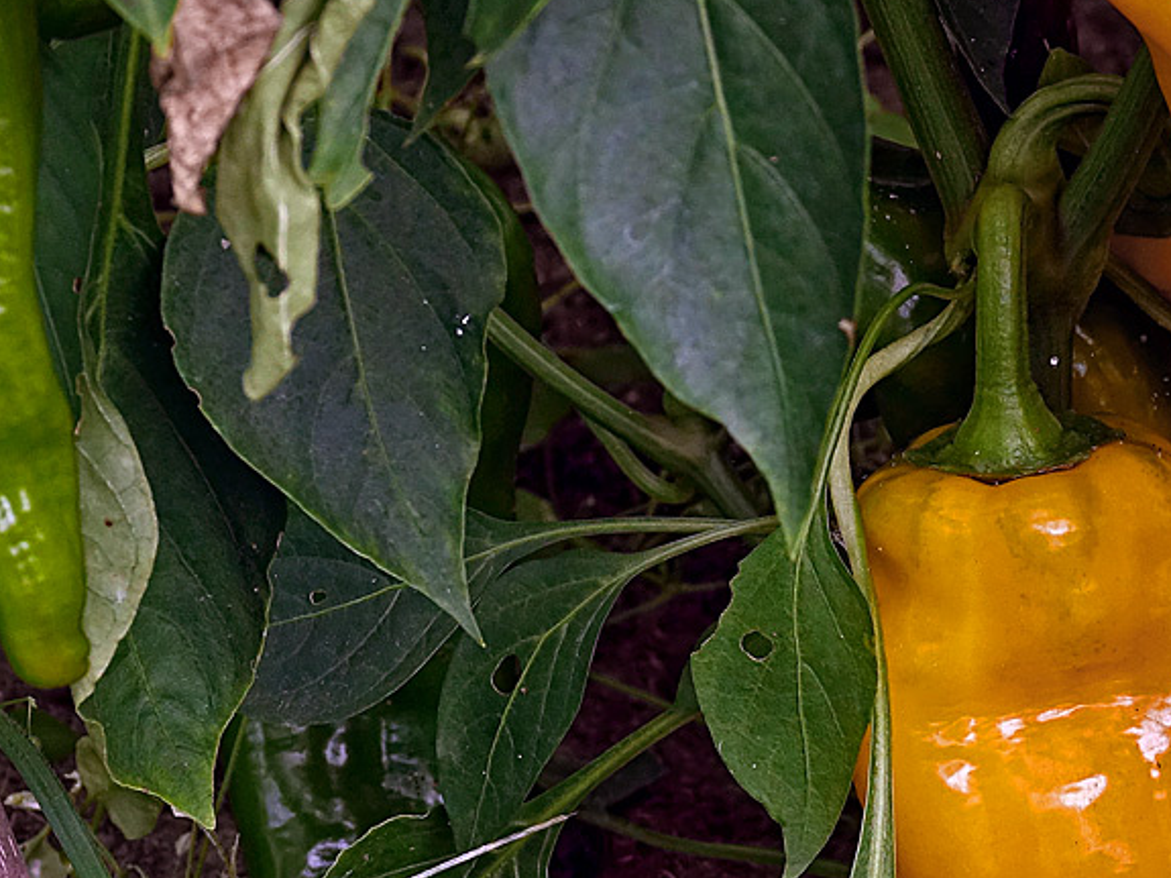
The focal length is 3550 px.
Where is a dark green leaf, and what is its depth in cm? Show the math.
Location: (172, 441)
Edge pixels: (80, 41), (208, 824)
Size in the image = √((208 - 80)² + (824 - 41)²) = 793 px
True size ≈ 11.9 cm
Distance from the camera = focal length × true size / size in the image = 3550 × 11.9 / 793 = 53.3 cm
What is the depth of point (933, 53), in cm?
59.8
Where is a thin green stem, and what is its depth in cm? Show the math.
Location: (624, 418)
Edge pixels: (489, 326), (756, 512)
Size in the image = √((756 - 489)² + (512 - 326)²) = 325 px
True size ≈ 5.9 cm
Distance from the camera = focal length × true size / size in the image = 3550 × 5.9 / 325 = 64.4 cm
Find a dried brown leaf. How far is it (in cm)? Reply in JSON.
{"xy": [216, 43], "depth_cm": 45.1}
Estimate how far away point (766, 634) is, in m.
0.531
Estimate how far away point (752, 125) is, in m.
0.480
